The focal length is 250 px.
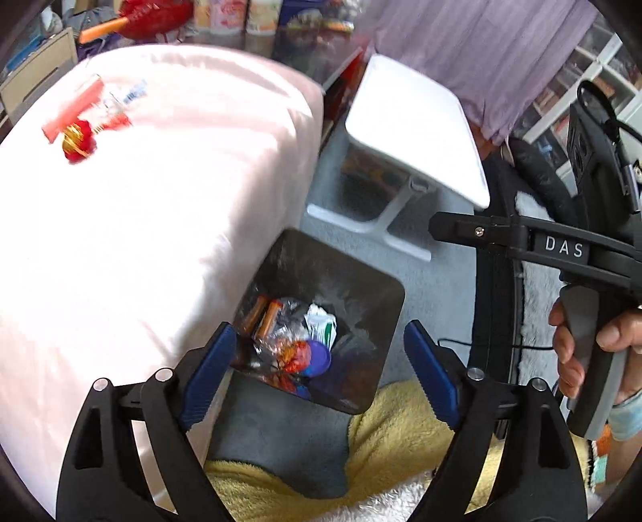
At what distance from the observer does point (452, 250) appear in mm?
701

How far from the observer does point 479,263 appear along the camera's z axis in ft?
2.289

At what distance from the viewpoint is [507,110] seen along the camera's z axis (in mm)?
1020

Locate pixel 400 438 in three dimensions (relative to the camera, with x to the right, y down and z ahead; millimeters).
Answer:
(128, 292, 310)

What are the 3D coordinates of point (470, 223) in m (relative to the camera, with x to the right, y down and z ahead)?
(0.088, -0.021, 0.126)

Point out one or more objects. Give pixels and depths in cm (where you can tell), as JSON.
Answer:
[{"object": "dark square trash bin", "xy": [361, 289], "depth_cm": 38.5}, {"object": "yellow fleece fabric", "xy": [401, 434], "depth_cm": 31.6}, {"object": "pink strip", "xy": [72, 109]}, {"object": "white-and-green packet", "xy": [321, 327], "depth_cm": 48.5}, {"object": "crumpled red-orange foil wrapper", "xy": [295, 355], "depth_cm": 41.9}, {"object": "round purple-blue cap", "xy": [319, 355], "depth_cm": 44.9}]

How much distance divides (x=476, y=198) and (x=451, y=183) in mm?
69

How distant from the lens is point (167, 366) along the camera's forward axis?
0.337 feet

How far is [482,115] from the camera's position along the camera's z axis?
1.183 m

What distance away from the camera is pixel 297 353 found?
421 mm

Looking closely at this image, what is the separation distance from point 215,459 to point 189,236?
0.495 m

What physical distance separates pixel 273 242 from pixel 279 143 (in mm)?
150

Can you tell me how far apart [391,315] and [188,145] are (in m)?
0.305

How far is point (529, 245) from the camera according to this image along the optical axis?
3.49 inches

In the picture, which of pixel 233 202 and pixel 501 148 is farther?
pixel 501 148

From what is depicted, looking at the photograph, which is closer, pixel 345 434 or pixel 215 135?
pixel 215 135

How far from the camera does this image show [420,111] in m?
0.506

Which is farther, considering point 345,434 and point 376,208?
point 376,208
